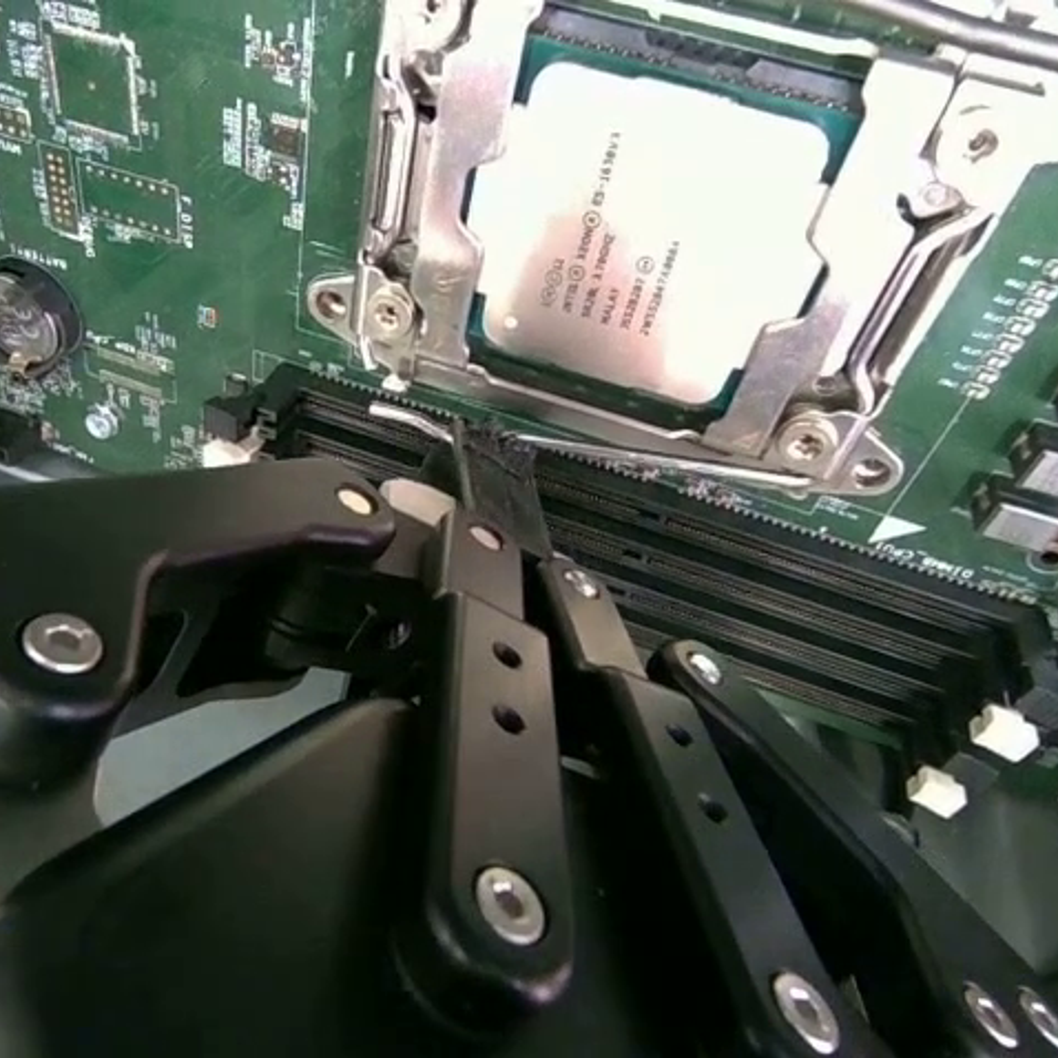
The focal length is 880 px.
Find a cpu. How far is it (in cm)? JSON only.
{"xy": [656, 222], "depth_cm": 11.9}
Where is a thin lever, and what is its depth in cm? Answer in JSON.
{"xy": [680, 454], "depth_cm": 14.9}
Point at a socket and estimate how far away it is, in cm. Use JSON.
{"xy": [592, 381], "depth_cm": 14.4}
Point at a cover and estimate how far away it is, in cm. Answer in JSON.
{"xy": [445, 200], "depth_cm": 12.8}
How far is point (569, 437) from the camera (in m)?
0.156
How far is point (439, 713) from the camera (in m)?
0.085
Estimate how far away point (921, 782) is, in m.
0.157
